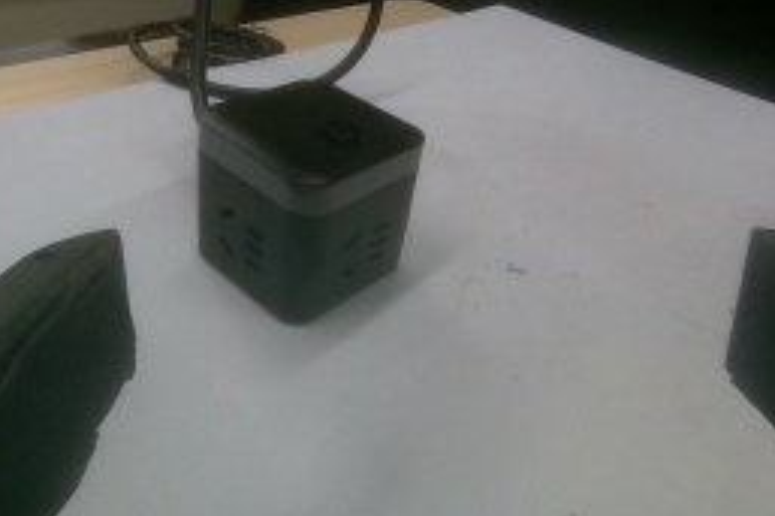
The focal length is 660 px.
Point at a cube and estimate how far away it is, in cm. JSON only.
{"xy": [306, 212], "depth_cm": 19.5}
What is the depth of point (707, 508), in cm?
18.3
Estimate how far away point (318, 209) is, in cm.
19.4
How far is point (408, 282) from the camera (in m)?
0.248
